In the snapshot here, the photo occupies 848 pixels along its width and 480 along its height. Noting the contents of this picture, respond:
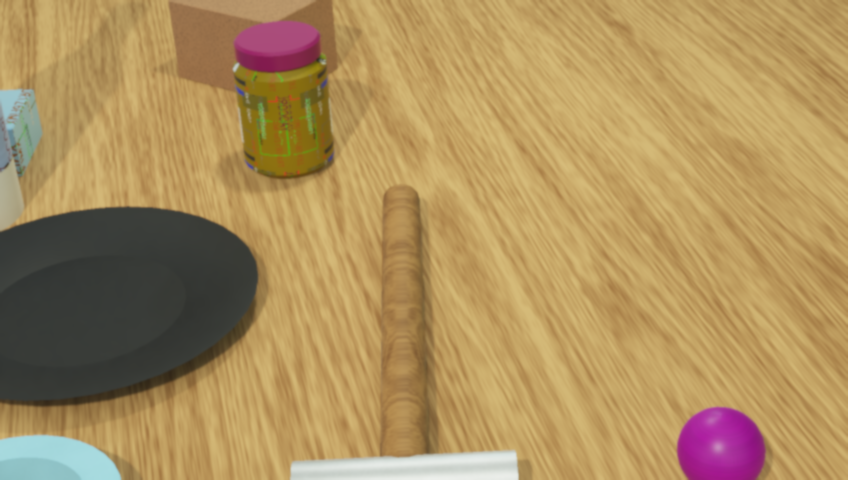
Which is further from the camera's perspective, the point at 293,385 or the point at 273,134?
the point at 273,134

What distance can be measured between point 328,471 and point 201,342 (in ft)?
0.51

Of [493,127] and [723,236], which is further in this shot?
[493,127]

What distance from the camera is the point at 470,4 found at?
1.27m

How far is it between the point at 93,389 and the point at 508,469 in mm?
241

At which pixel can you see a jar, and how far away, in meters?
(283, 99), 0.957 meters

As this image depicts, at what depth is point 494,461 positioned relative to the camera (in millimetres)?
677

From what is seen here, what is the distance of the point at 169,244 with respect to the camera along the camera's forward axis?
2.969 feet

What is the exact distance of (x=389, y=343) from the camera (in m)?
0.77

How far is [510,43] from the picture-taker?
1187 mm

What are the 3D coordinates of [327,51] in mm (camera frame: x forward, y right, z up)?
(1139, -79, 154)

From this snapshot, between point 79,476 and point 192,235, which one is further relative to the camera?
point 192,235

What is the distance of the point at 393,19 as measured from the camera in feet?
4.09

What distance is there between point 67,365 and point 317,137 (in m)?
0.27

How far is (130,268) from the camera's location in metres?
0.89

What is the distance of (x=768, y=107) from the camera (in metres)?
1.06

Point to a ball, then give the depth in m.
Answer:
(721, 446), 0.663 m

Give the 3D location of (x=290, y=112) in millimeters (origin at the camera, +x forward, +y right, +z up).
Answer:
(963, -92, 88)

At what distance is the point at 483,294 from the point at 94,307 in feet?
0.78
